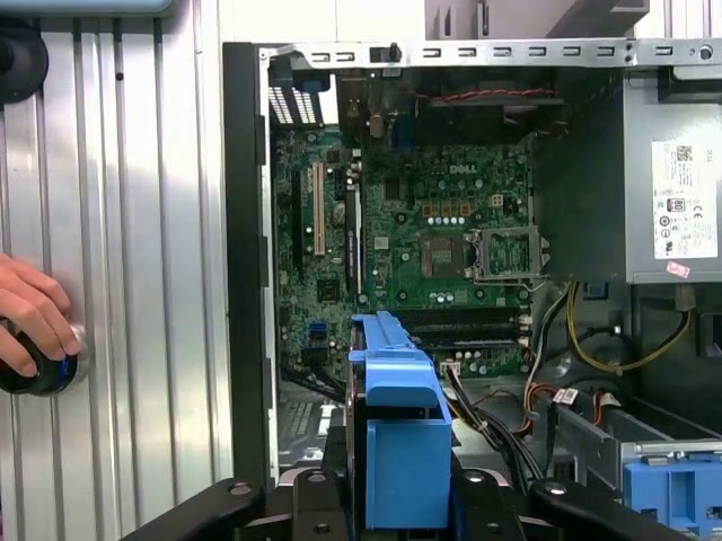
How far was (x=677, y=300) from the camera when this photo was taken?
367mm

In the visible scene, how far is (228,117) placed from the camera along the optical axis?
0.27 meters

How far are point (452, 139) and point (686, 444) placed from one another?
0.889 feet

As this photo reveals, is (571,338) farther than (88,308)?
No

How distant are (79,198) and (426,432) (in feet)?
1.52

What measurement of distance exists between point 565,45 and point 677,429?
0.940ft

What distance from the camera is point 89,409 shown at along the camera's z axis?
44.8cm

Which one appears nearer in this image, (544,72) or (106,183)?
(544,72)

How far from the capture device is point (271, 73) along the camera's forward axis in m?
0.30

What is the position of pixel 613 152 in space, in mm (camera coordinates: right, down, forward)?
(176, -85, 306)

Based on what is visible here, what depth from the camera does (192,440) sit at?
1.478ft

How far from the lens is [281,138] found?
16.90 inches

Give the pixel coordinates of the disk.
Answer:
[395, 418]

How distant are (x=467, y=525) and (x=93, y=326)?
46.0 centimetres

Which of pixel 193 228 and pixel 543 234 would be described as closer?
pixel 543 234

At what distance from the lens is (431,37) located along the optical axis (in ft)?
1.43

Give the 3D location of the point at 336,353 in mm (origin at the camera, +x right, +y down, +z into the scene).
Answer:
(-21, 75, 431)

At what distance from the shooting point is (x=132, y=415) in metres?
0.45
